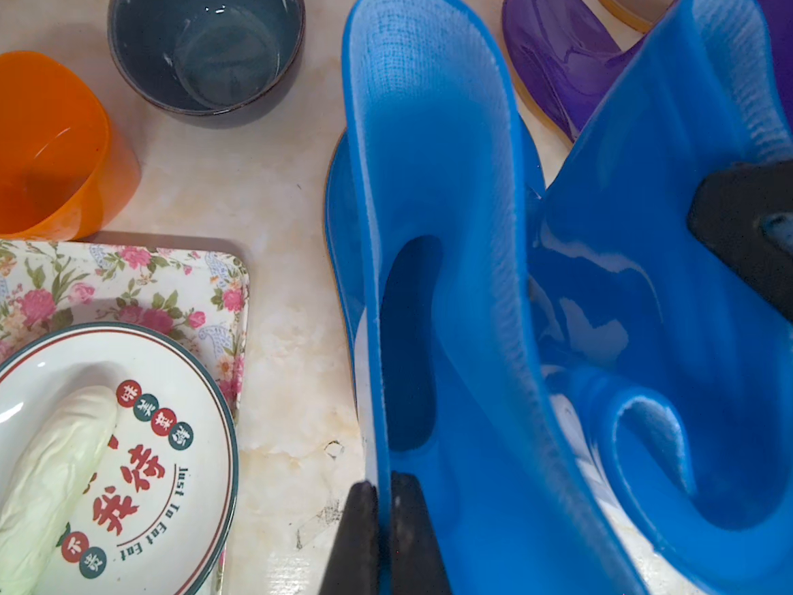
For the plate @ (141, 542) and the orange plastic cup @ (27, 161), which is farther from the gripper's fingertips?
the orange plastic cup

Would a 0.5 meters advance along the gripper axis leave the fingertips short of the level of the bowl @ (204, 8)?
no

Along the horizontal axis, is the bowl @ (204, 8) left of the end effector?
yes

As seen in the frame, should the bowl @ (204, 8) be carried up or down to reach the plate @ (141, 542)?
down

